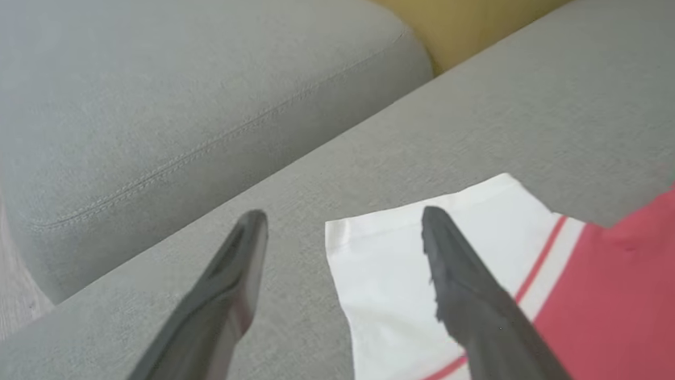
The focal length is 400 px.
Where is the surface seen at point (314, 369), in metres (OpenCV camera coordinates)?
(-0.012, 0.094, 0.206)

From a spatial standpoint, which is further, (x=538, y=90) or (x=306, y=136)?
(x=306, y=136)

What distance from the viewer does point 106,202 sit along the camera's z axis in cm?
38.9

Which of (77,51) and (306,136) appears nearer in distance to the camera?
(306,136)

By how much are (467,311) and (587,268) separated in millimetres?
175

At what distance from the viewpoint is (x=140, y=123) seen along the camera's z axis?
16.78 inches

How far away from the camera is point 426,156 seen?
30.4cm

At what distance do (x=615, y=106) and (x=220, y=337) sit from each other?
0.346 meters

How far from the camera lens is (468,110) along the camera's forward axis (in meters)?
0.336

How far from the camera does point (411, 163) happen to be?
0.302m

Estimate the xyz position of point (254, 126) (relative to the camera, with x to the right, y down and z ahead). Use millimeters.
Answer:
(-93, -71, 442)

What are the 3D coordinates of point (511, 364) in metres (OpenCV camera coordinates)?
(0.029, 0.029, 0.064)

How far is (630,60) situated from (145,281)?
0.446 metres

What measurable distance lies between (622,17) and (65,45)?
28.46 inches

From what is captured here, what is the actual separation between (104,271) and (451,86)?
1.293 feet

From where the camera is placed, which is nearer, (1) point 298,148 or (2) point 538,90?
(2) point 538,90

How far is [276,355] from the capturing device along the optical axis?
0.215 m

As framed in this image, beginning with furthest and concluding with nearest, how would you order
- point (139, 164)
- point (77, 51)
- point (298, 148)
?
point (77, 51) → point (298, 148) → point (139, 164)

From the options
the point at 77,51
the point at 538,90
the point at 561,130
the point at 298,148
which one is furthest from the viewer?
the point at 77,51

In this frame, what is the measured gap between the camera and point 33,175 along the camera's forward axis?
1.343ft

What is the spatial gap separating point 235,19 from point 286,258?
410 millimetres

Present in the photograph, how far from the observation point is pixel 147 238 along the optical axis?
0.410 m

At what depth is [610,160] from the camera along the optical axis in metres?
0.265
